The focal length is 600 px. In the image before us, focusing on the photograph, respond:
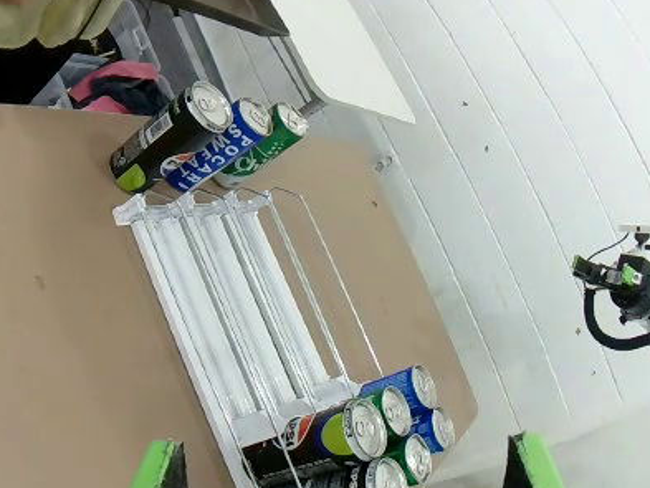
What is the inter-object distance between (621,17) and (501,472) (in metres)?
1.60

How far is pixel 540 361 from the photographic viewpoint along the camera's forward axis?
6.273 ft

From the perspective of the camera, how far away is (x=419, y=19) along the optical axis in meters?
2.05

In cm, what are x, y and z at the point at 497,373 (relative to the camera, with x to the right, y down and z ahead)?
(60.4, 44.0, 199.6)

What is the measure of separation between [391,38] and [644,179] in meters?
1.02

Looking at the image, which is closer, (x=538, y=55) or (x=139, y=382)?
(x=139, y=382)

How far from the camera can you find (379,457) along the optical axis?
56.1 centimetres

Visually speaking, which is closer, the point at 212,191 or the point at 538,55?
the point at 212,191

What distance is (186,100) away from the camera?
0.53 metres

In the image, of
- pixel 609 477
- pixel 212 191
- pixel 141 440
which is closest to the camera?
pixel 141 440

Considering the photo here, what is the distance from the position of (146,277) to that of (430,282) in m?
1.64

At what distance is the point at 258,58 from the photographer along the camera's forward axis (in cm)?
251.3

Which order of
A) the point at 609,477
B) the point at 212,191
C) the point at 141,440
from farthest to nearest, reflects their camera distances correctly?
1. the point at 609,477
2. the point at 212,191
3. the point at 141,440

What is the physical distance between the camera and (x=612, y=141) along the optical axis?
175.5 cm

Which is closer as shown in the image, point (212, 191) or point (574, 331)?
point (212, 191)

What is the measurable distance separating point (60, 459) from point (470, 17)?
195.1cm

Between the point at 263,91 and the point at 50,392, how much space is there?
221.9cm

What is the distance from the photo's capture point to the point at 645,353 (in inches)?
67.55

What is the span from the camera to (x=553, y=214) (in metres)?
1.87

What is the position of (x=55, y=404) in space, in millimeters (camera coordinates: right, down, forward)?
(-214, 129, 434)

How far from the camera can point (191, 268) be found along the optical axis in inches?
24.58

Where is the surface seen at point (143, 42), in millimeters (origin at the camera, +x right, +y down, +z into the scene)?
(-759, -870, 2380)

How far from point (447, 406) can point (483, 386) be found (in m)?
1.10
